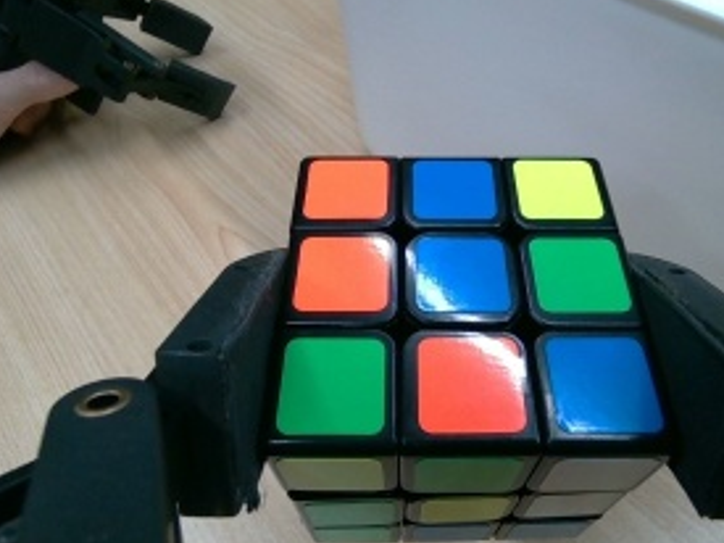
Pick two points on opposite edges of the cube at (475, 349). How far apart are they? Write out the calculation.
Physical size ~ 5.6 cm
Edges: (275, 349), (646, 349)
Size in pixels = 646 - 275 = 371 px
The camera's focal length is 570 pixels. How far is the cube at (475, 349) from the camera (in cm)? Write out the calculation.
Depth = focal length * physical size / size in pixels = 570 * 5.6 / 371 = 8.6 cm
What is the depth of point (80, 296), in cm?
26.8
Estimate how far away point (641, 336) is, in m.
0.088
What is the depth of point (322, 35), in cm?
40.0
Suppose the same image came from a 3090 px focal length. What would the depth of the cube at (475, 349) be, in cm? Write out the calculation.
Depth = focal length * physical size / size in pixels = 3090 * 5.6 / 371 = 46.6 cm
